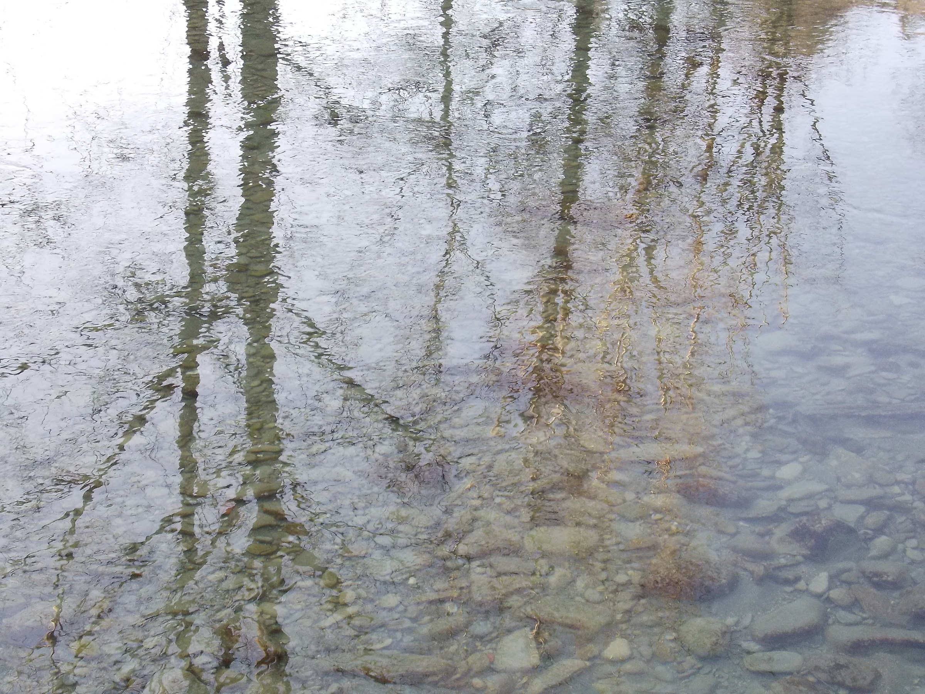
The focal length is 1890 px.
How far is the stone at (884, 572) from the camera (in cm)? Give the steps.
Endpoints: (860, 571), (909, 575)
Actual span ≈ 11.5 cm
Span in pixels = sqrt((909 - 860)^2 + (575 - 571)^2) = 49 px
Depth = focal length * actual span / span in pixels = 1890 * 11.5 / 49 = 443.6 cm
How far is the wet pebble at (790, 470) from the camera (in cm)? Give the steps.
Endpoints: (775, 477), (802, 465)
Actual span ≈ 7.7 cm
Span in pixels = sqrt((802 - 775)^2 + (477 - 465)^2) = 30 px
Depth = focal length * actual span / span in pixels = 1890 * 7.7 / 30 = 485.1 cm
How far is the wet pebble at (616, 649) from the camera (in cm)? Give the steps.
Endpoints: (602, 652), (631, 652)
Actual span ≈ 6.3 cm
Span in pixels = 631 - 602 = 29 px
Depth = focal length * actual span / span in pixels = 1890 * 6.3 / 29 = 410.6 cm
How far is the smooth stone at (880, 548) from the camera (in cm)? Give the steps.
Endpoints: (868, 547), (897, 547)
Actual span ≈ 6.9 cm
Span in pixels = 897 - 868 = 29 px
Depth = focal length * actual span / span in pixels = 1890 * 6.9 / 29 = 449.7 cm
